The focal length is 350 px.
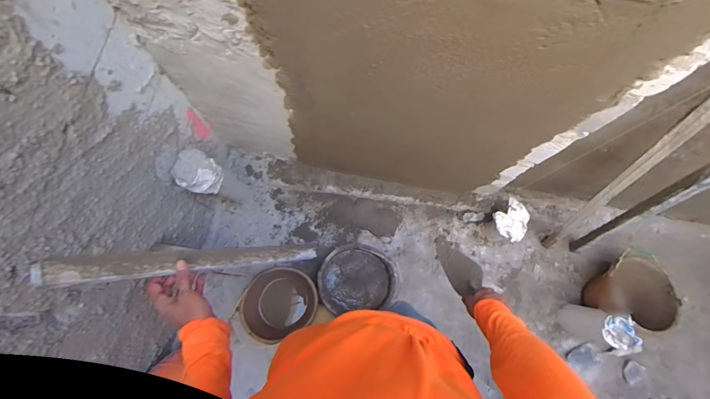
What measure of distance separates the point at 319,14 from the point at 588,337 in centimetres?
159.8

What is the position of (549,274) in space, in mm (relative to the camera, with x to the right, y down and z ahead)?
(829, 323, 1506)

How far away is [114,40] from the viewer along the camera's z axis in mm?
738

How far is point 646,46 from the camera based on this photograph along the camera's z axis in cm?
58.1

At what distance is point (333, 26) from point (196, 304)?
557 mm

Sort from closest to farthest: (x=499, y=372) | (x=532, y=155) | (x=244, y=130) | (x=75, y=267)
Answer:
(x=75, y=267)
(x=499, y=372)
(x=532, y=155)
(x=244, y=130)

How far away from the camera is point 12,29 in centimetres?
52.5

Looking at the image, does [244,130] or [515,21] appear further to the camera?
[244,130]

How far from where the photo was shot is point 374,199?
1.528m

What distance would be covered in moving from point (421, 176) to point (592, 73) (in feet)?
2.622

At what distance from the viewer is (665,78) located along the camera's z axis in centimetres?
65.8

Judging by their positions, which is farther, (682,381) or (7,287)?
(682,381)

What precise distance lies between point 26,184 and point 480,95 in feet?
2.983

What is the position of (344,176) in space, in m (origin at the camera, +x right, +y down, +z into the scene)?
(-0.043, -0.097, 1.507)

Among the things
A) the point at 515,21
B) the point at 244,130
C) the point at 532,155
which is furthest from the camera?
the point at 244,130

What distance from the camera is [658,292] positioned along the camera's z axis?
4.310ft

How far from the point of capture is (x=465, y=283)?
0.868m

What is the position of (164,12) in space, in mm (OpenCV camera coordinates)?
(-386, -380, 711)

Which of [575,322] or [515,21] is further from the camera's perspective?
[575,322]

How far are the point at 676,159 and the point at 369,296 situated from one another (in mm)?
1039

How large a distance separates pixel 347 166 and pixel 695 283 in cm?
159.5

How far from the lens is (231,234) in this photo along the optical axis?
1.454 meters

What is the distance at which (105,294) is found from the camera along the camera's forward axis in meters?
0.865
